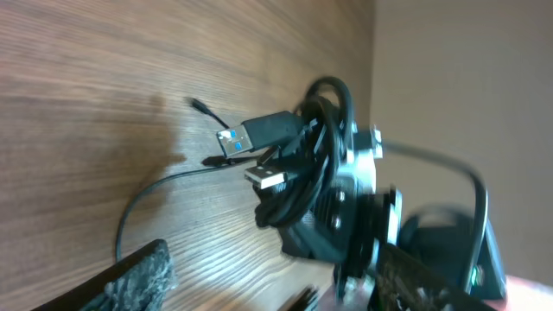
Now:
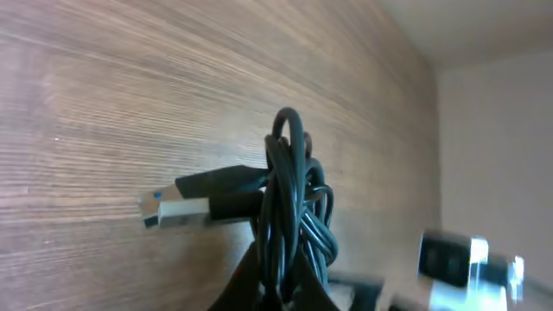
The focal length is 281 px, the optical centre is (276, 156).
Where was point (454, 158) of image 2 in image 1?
[385, 83]
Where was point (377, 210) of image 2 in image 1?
hidden
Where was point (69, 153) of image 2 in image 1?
out of view
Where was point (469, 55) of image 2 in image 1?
out of view
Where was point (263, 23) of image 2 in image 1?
out of view
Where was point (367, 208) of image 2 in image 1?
hidden
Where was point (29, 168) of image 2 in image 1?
out of view
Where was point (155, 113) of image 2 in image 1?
out of view
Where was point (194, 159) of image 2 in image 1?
[83, 39]
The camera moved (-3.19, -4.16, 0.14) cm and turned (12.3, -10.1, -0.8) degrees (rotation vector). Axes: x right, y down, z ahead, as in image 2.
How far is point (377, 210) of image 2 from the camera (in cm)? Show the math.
In image 1: hidden, so can't triangulate
Depth ≈ 49.0 cm
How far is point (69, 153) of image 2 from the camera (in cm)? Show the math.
In image 1: out of view, so can't triangulate
Depth ≈ 17.2 cm
